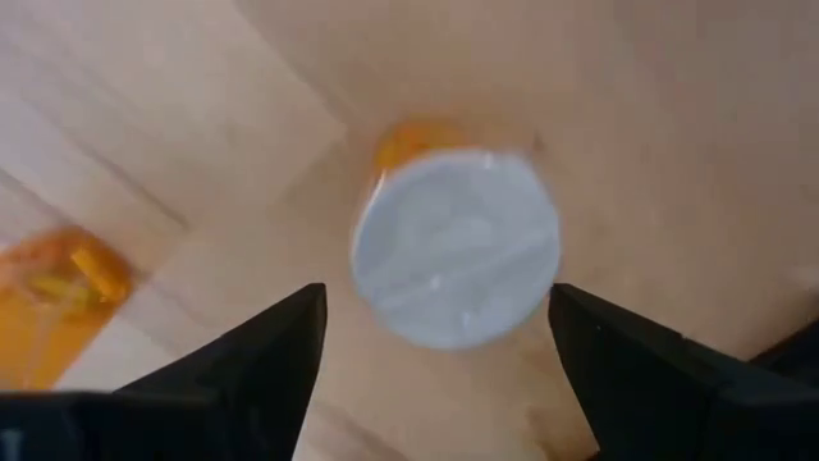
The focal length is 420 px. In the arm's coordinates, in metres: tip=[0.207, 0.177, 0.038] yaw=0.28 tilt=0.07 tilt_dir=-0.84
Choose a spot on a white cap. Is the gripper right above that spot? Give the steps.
White cap: at (456, 249)
Going straight down, the gripper lands at: (449, 302)
Offset right in the picture ≈ -0.001 m
Offset up in the picture ≈ 0.022 m
Picture right, in the arm's axes = (cos(yaw), sin(yaw)) = (cos(0.28), sin(0.28)) = (0.961, 0.276)
Picture up, in the arm's axes = (-sin(yaw), cos(yaw)) = (-0.276, 0.961)
Move = offset right · picture right + offset up · picture up = -0.001 · (0.961, 0.276) + 0.022 · (-0.276, 0.961) = (-0.007, 0.021) m
Goal = tip + move = (0.207, 0.177) + (-0.007, 0.021) = (0.200, 0.198) m
Distance to move = √((-0.007)² + 0.021²) = 0.022 m
Lined up (within 0.02 m)? 0.022 ≥ 0.02, so no
